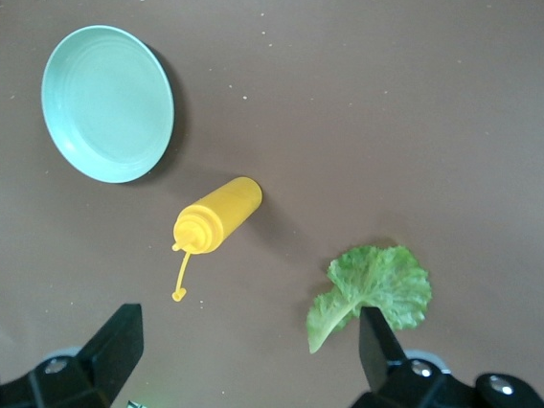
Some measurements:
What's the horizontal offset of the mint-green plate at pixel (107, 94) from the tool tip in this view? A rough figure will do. left 21 centimetres
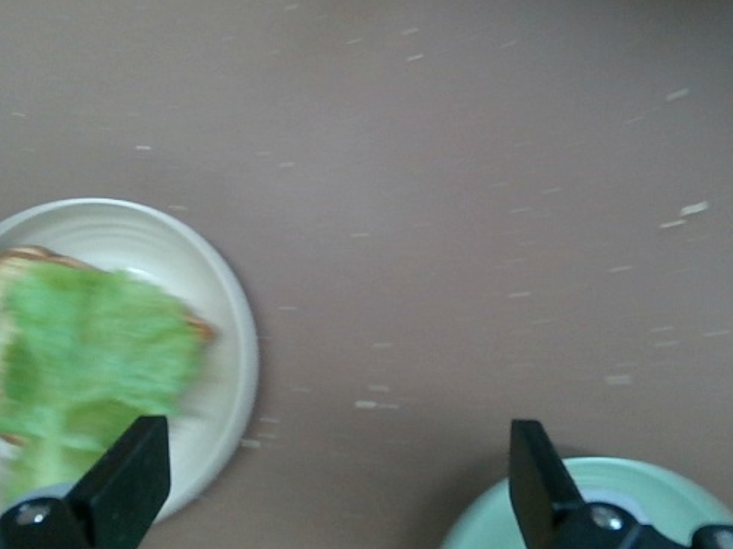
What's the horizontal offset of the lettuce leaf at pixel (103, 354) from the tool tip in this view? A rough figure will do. left 15 centimetres
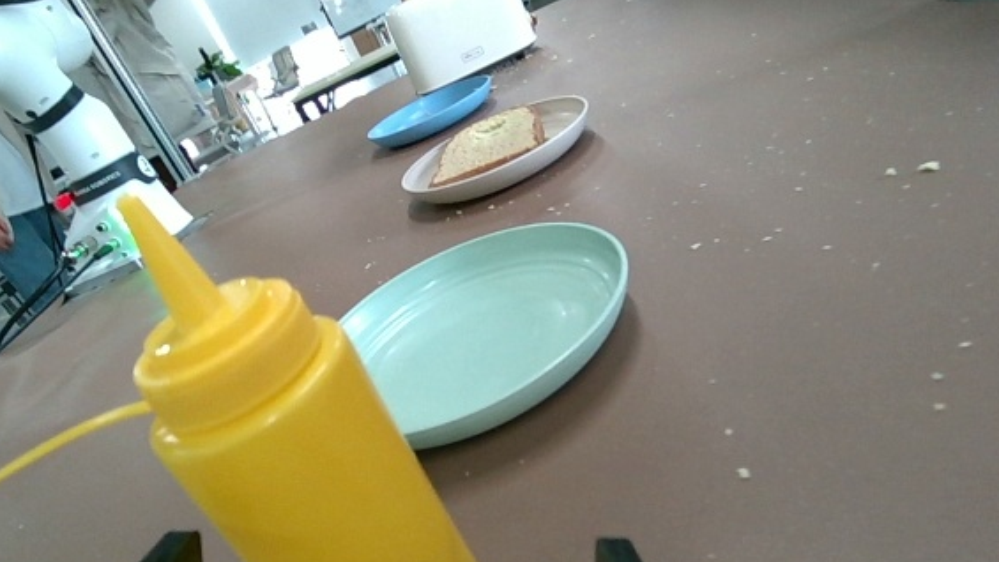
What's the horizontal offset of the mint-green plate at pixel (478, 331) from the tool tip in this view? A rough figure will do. right 3 centimetres
